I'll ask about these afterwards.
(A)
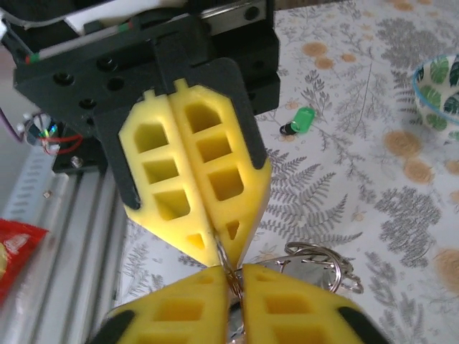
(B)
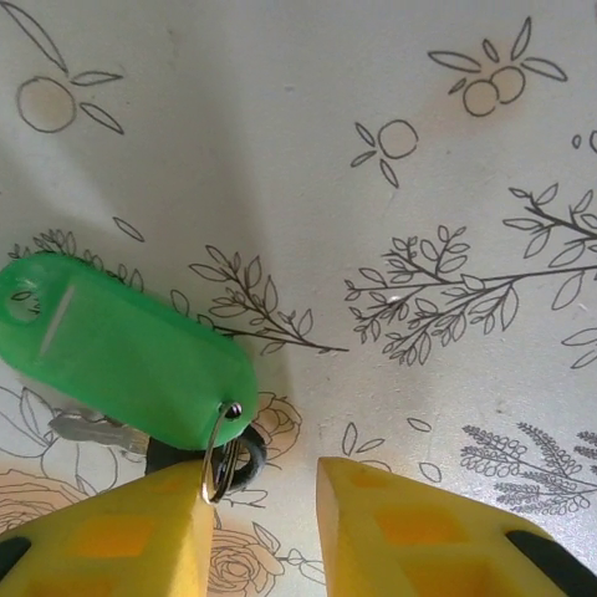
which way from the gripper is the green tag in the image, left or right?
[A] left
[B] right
[A]
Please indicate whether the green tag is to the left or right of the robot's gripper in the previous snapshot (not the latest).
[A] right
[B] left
[A]
